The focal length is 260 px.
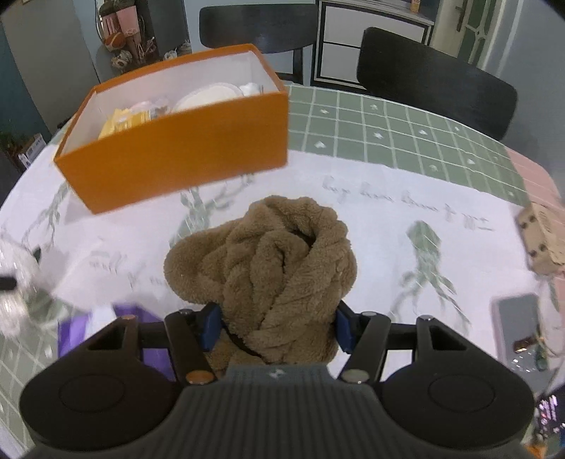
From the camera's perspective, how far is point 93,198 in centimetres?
28.6

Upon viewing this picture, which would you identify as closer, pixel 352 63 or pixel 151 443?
pixel 151 443

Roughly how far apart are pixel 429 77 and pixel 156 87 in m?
0.56

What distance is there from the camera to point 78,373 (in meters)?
0.04

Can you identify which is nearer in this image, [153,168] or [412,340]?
[412,340]

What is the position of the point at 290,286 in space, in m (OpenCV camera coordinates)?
(0.005, 0.021, 0.111)

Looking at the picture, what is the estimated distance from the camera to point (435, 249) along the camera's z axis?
0.28m

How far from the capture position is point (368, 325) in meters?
0.09

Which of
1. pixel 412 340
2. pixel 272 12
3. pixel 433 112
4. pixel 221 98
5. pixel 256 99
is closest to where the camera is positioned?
pixel 412 340

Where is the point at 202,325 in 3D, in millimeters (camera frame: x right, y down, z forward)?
(-29, 33, 95)

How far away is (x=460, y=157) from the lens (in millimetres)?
375

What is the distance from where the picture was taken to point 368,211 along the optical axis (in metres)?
0.31

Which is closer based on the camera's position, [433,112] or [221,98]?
[221,98]

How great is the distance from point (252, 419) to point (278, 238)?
3.46 inches

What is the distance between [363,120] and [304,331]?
413 millimetres

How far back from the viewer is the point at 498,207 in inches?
12.63

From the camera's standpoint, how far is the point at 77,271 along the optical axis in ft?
0.88

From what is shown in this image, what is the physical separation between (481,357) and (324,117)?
17.24 inches

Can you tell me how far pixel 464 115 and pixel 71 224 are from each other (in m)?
0.79

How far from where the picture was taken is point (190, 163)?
0.30m

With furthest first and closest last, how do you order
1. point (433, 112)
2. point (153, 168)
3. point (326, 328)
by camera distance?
point (433, 112), point (153, 168), point (326, 328)

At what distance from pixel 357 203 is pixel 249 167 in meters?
0.14

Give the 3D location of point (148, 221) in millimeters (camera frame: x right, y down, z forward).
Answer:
(-165, -21, 308)
